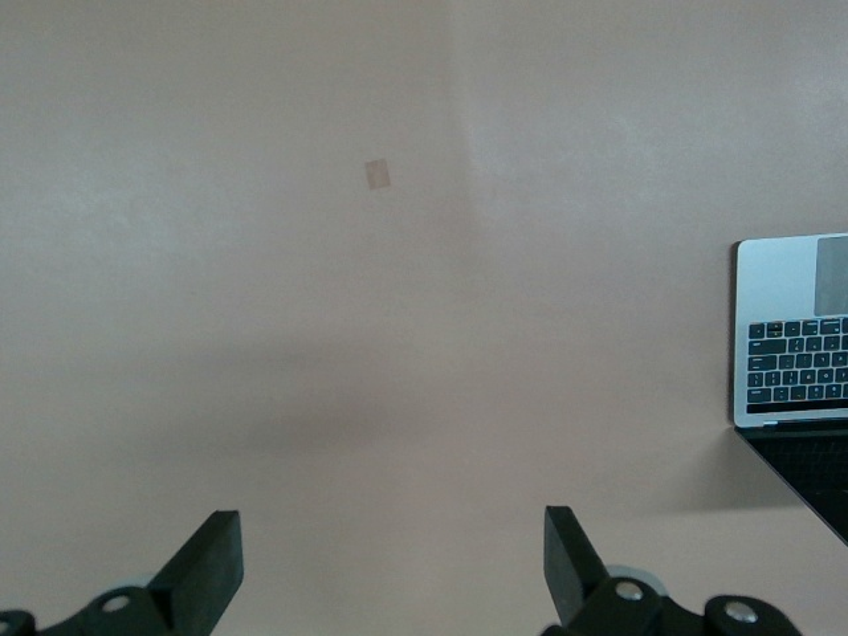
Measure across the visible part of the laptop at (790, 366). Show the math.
Actual span ≈ 25.5 cm
Edges: (790, 237), (790, 485)
Span in the image = 485 - 237 = 248 px
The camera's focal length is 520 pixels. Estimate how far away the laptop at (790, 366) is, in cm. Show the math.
Distance from the camera = focal length * actual span / span in the image = 520 * 25.5 / 248 = 53.5 cm
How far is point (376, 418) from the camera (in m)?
0.596
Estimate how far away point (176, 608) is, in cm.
11.3
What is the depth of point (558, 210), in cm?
55.1
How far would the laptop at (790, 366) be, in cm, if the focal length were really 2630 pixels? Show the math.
Distance from the camera = focal length * actual span / span in the image = 2630 * 25.5 / 248 = 270.4 cm
